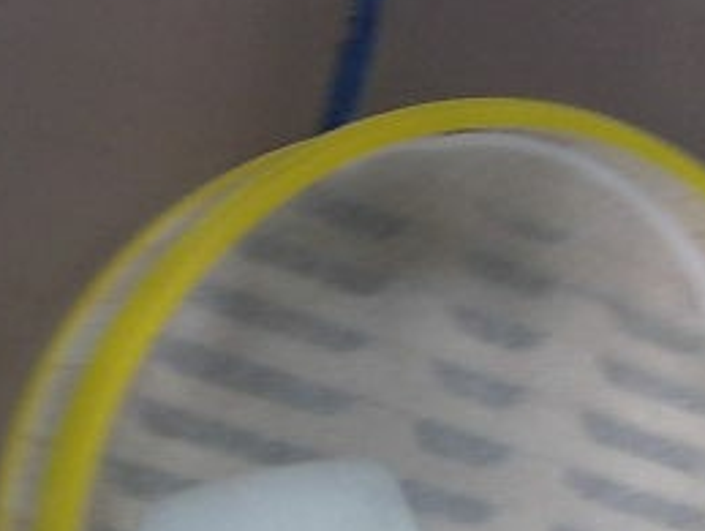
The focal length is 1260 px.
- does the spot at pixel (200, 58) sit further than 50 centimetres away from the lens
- Nope
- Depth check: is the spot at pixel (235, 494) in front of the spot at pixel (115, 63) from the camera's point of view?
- Yep
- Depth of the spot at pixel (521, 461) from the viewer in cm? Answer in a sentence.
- Seen from the camera, the spot at pixel (521, 461) lies at a depth of 34.2 centimetres.
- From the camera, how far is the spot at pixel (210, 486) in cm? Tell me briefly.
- The depth of the spot at pixel (210, 486) is 17.0 centimetres.
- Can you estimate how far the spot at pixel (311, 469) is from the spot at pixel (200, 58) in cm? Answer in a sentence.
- The estimated distance from the spot at pixel (311, 469) to the spot at pixel (200, 58) is 18.3 centimetres.
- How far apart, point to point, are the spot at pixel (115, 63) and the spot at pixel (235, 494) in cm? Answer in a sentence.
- The vector from the spot at pixel (115, 63) to the spot at pixel (235, 494) has a length of 18.4 centimetres.
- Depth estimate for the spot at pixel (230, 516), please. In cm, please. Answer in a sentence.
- Judging by eye, the spot at pixel (230, 516) is 16.4 centimetres from the camera.
